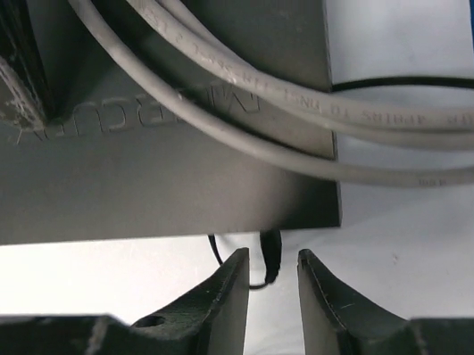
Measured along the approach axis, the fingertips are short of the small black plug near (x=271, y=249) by 0.006 m.
